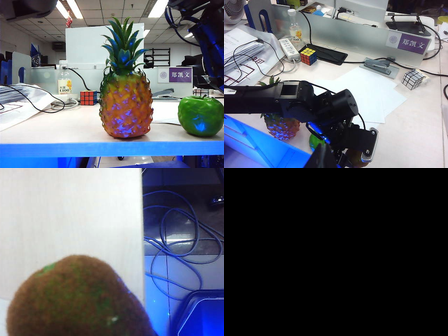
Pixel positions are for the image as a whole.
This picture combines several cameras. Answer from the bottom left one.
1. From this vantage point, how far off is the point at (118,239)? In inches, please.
Depth: 5.9 in.
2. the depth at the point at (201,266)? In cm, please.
Looks like 86.3 cm.
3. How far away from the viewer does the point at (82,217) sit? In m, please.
The depth is 0.153 m.
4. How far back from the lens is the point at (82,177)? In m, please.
Maybe 0.157 m.
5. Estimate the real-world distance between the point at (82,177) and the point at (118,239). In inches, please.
I'd say 2.1 in.
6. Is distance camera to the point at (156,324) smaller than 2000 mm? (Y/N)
Y.
